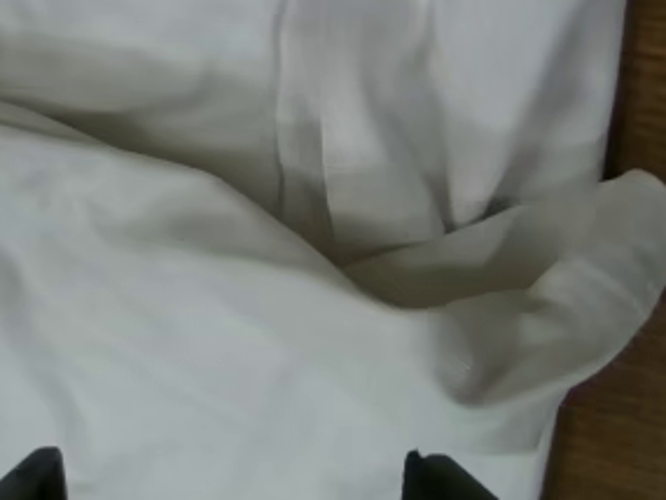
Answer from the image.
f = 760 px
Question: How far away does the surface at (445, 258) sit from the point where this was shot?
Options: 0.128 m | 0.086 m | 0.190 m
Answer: 0.190 m

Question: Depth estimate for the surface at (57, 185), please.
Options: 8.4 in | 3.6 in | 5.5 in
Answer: 8.4 in

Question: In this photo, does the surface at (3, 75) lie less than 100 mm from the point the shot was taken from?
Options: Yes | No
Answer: No

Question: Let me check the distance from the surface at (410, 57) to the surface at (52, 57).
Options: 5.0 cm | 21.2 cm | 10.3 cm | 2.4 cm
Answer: 10.3 cm

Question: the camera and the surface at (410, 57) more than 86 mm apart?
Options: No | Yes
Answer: Yes

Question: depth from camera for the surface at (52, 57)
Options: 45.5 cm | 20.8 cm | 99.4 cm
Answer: 20.8 cm

